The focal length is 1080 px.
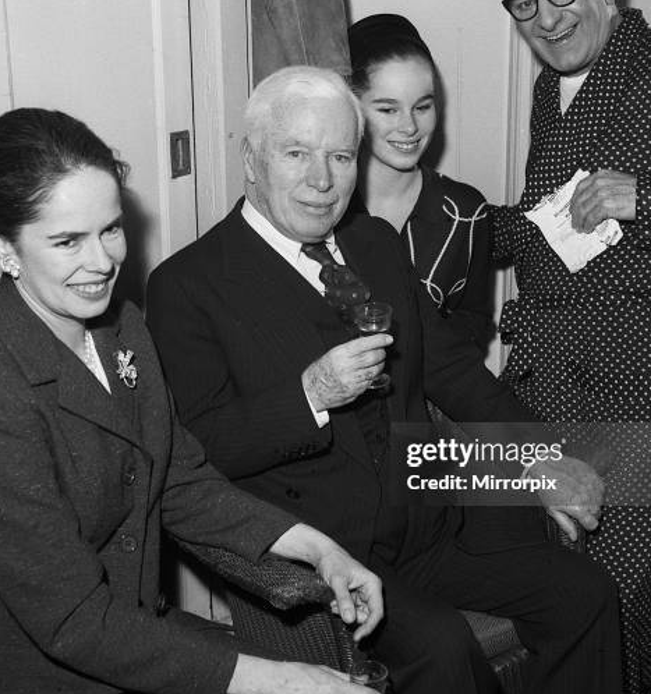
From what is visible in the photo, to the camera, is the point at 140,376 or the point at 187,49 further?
the point at 187,49

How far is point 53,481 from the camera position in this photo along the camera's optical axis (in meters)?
1.71

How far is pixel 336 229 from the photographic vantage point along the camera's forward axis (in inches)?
96.7

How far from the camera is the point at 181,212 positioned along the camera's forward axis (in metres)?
2.80

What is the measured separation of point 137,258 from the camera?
8.80ft

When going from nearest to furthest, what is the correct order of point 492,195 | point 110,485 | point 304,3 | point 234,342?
point 110,485
point 234,342
point 304,3
point 492,195

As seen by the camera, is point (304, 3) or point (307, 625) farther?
point (304, 3)

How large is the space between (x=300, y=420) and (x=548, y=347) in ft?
2.72

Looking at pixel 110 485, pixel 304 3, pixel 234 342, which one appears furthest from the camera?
pixel 304 3

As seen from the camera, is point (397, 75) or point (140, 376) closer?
point (140, 376)

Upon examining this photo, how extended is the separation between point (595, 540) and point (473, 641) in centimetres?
59

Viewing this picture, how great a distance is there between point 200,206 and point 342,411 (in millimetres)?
882

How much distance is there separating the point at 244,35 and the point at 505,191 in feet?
3.75

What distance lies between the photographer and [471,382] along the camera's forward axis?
2553mm

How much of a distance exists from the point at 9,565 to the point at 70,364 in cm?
34

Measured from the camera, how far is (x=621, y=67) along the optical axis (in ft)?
8.31

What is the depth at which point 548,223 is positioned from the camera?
2.61 m

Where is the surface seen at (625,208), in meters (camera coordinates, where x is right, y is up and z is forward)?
(0.68, 0.32, 2.45)

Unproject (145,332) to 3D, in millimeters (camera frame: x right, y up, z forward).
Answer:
(-339, 28, 2044)

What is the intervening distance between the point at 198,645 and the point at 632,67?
1653mm

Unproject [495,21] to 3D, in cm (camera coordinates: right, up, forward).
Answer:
(54, 104, 343)

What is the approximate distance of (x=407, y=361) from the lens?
2.42m

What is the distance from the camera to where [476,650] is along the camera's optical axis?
7.12 ft
